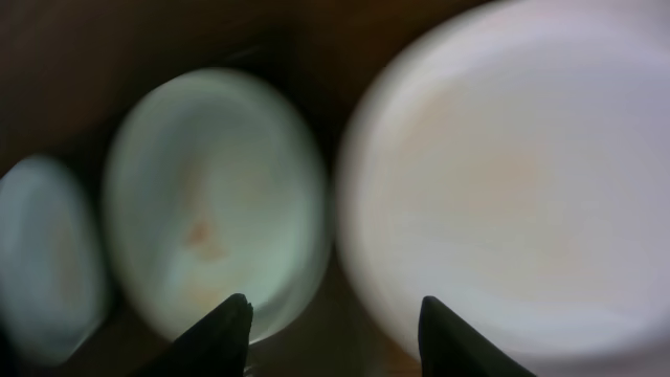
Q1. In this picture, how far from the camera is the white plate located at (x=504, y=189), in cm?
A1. ~17.3 cm

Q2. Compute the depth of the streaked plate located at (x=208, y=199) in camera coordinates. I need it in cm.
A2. ~25.0 cm

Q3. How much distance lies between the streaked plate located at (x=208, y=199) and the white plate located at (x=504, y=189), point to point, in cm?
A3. ~19.5 cm

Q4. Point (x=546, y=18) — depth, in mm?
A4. ~160 mm

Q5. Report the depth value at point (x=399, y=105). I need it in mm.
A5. ~190 mm

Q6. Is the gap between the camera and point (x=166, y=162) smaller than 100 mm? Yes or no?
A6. no

